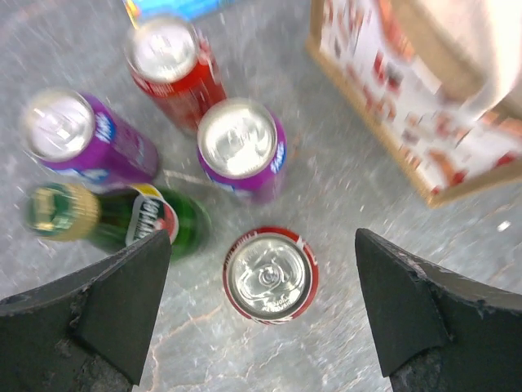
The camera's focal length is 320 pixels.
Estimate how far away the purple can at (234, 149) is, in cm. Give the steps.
Real size ≈ 6.1 cm
Endpoints: (198, 147), (285, 152)
Size in pixels = √((285 − 198)² + (152 − 147)²) = 87 px
Distance = focal length × real size ÷ size in pixels = 320 × 6.1 ÷ 87 = 22.4 cm
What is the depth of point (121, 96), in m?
0.35
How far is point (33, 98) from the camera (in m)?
0.36
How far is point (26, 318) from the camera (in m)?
0.06
